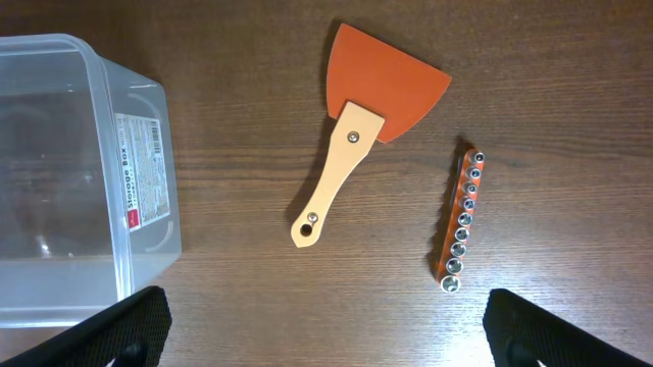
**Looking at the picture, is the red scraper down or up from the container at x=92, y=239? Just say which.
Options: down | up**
up

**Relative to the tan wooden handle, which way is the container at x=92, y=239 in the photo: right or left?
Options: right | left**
left

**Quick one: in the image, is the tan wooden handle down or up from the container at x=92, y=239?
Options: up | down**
up

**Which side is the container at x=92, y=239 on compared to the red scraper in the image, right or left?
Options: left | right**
left

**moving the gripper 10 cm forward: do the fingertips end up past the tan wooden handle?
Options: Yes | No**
No

